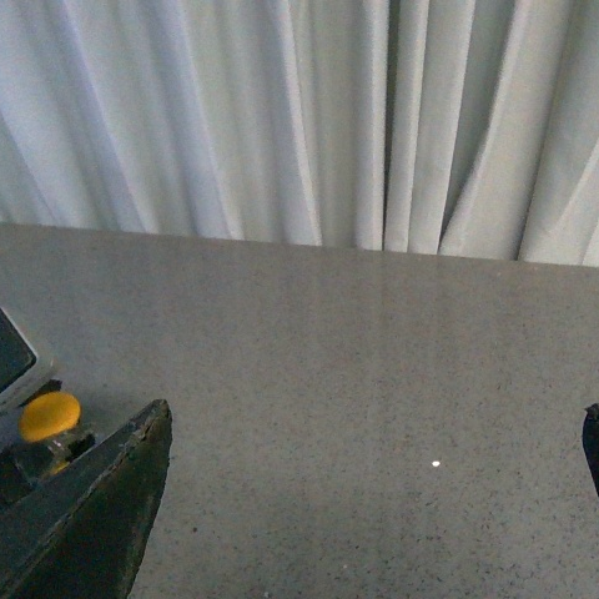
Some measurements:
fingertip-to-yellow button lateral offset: Left: 8 inches
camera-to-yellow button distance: 13 inches
